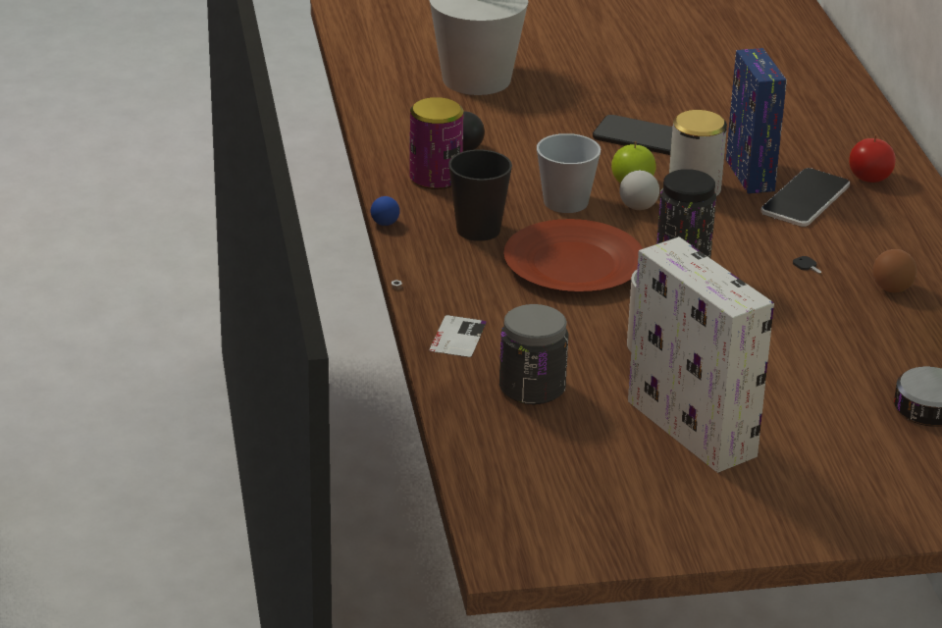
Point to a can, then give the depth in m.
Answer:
[434,140], 3.165 m

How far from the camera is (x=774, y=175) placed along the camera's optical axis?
10.540 feet

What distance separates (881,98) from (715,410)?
102.2 cm

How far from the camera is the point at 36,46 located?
5.117m

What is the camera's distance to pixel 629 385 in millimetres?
2762

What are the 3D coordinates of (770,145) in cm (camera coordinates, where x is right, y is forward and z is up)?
(41.6, 318.5, 23.3)

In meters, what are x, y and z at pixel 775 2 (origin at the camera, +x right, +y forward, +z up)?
(0.500, 3.769, 0.511)

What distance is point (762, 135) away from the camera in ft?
10.413

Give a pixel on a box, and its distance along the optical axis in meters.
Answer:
(756, 120), 3.158 meters

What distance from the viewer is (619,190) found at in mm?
3166

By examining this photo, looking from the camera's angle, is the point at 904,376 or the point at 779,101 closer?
the point at 904,376

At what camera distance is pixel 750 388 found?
2.618m

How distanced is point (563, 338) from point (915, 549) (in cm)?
48.9

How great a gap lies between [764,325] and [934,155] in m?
0.957

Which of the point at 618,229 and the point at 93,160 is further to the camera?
the point at 93,160

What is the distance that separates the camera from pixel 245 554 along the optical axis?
3600 millimetres

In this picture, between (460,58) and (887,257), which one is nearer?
(887,257)

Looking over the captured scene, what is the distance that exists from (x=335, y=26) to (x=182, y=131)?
1.202 meters

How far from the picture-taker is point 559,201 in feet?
10.340
